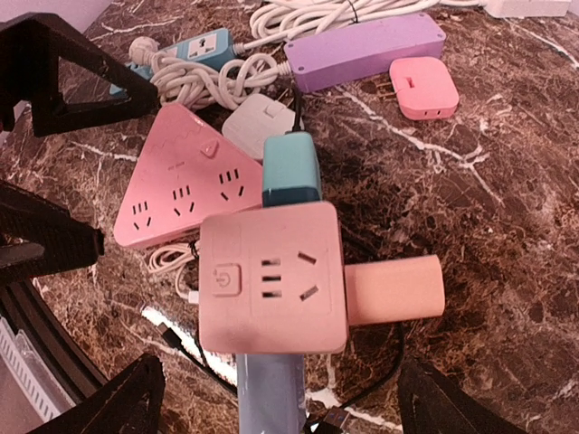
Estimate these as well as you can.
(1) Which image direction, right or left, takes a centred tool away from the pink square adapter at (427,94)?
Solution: left
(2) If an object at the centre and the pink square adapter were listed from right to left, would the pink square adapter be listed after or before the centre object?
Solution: before
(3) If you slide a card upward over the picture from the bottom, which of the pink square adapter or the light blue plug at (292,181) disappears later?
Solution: the pink square adapter
